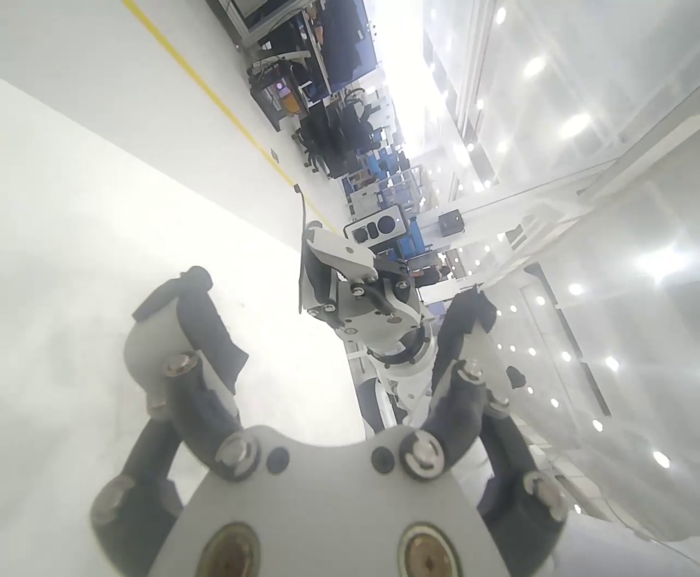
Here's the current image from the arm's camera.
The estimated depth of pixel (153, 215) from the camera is 31 cm.
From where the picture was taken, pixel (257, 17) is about 243 cm away.
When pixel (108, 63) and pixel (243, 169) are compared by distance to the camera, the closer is pixel (108, 63).
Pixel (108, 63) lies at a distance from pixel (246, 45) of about 205 cm.
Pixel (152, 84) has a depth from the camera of 133 cm.
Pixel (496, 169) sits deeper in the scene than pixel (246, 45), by 277 cm.
